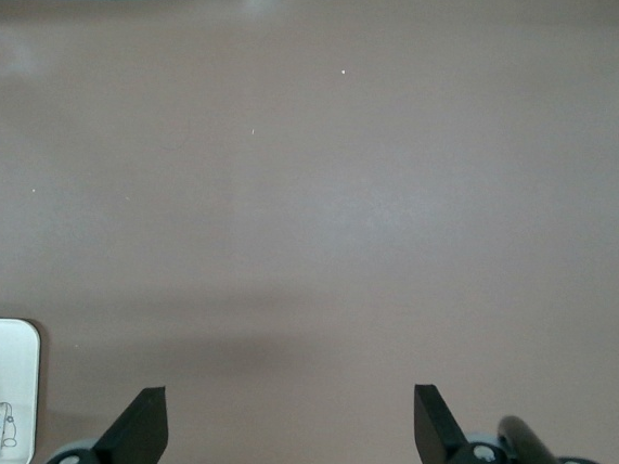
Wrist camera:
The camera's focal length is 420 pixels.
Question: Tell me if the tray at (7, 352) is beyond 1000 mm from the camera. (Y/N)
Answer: N.

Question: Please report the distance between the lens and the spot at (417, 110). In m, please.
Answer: About 0.605 m.

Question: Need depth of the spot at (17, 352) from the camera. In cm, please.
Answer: About 59.3 cm.

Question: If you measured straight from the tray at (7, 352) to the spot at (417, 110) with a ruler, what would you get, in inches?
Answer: About 26.8 in.

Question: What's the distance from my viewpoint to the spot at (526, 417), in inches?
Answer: About 23.1 in.

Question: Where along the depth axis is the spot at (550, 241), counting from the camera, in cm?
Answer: About 59.5 cm.

